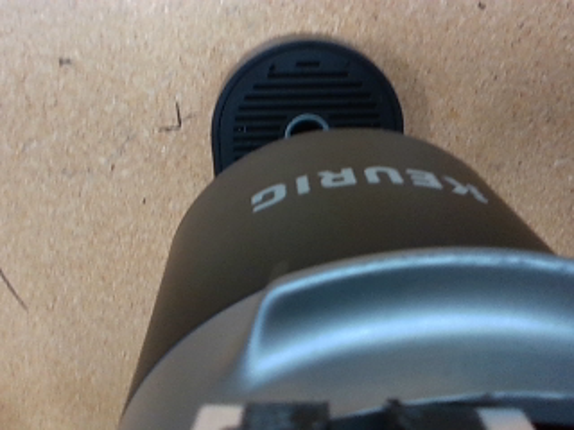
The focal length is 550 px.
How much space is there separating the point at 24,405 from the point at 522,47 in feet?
1.54

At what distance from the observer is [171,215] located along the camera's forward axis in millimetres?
389

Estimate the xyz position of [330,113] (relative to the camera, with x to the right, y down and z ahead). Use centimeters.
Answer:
(2.1, -6.1, 33.2)

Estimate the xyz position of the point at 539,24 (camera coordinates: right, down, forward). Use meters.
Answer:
(0.152, -0.119, 0.345)

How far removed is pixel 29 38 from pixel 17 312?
20.6 cm

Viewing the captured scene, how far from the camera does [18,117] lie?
0.35 metres

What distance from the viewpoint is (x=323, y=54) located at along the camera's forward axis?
0.32m

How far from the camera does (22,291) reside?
0.41 metres

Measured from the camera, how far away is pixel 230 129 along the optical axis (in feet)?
1.09

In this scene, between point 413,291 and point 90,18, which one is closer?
point 413,291

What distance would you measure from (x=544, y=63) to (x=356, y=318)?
32.5 centimetres

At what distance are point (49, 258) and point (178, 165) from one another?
12.1 cm

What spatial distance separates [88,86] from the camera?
1.136 feet

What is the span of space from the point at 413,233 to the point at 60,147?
1.036ft

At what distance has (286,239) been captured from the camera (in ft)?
0.36

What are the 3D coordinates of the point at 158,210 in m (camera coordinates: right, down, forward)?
(-0.097, -0.002, 0.386)

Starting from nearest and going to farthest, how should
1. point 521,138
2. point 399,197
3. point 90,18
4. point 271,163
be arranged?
point 399,197 → point 271,163 → point 90,18 → point 521,138

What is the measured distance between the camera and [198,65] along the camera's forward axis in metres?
0.34

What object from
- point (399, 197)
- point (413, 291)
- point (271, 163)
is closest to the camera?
point (413, 291)

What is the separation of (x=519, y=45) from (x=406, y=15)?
76 mm

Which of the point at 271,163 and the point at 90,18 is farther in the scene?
the point at 90,18

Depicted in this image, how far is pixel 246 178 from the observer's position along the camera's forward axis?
0.480 ft
